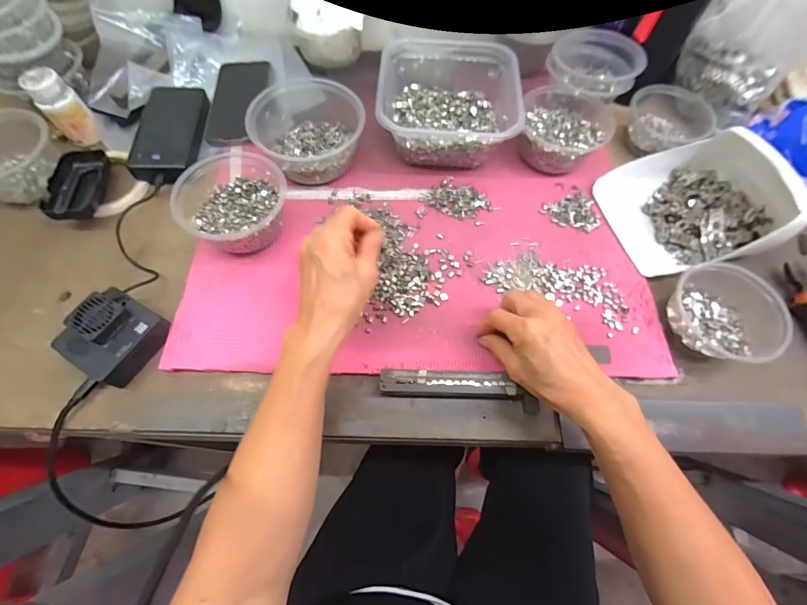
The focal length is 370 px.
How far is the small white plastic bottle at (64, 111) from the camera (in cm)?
46.6
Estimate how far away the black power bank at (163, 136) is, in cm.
48.3
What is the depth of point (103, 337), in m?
0.34
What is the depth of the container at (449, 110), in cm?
48.7
